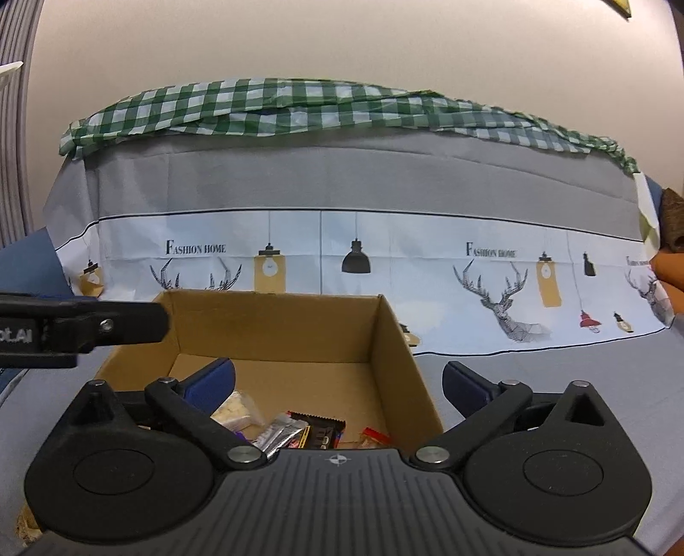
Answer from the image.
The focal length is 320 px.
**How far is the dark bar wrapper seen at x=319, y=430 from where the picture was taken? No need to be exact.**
29 cm

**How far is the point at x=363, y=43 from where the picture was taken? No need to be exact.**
61 cm

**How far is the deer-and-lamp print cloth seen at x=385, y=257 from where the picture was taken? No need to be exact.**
61 cm

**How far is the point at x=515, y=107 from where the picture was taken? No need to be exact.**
69 cm

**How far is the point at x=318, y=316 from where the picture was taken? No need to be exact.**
39 cm

